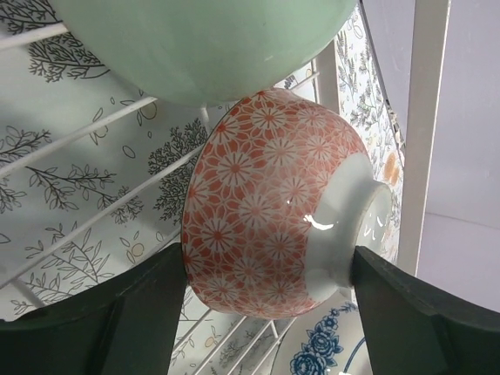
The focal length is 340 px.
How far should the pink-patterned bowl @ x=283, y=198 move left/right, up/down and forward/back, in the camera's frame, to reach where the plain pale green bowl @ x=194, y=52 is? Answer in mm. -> 25 left, 38 up, 36 back
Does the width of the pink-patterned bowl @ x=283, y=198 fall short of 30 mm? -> No
